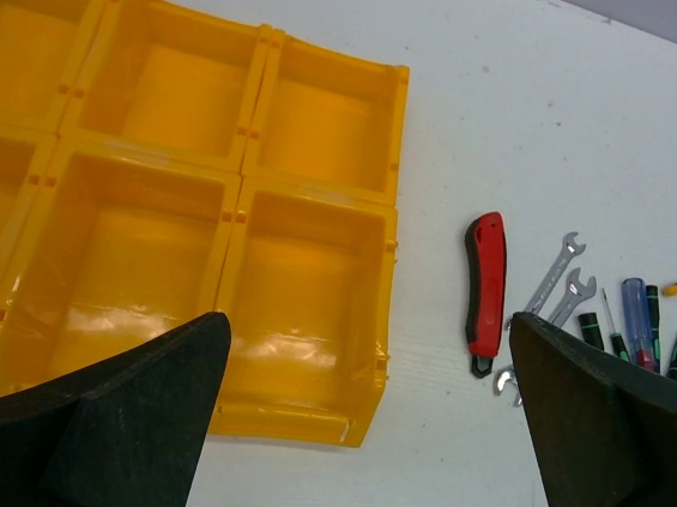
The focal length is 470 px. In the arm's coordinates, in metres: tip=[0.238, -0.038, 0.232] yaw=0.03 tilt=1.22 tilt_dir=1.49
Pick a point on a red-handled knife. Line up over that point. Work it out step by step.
Red-handled knife: at (485, 236)
Where the gripper would land: (295, 383)
Offset right in the image ≈ 0.169 m
Offset up in the image ≈ 0.137 m
Image right, in the arm's axes = (cos(yaw), sin(yaw)) = (cos(0.03), sin(0.03)) = (1.000, 0.030)
Image up, in the arm's axes = (-sin(yaw), cos(yaw)) = (-0.030, 1.000)
Move = offset right × image right + offset up × image up = 0.169 × (1.000, 0.030) + 0.137 × (-0.030, 1.000) = (0.165, 0.142) m
New position = tip + move = (0.238, -0.038) + (0.165, 0.142) = (0.403, 0.104) m
Distance to move = √(0.165² + 0.142²) = 0.218 m
Lined up to begin with (within 0.02 m)? 0.218 ≥ 0.02, so no
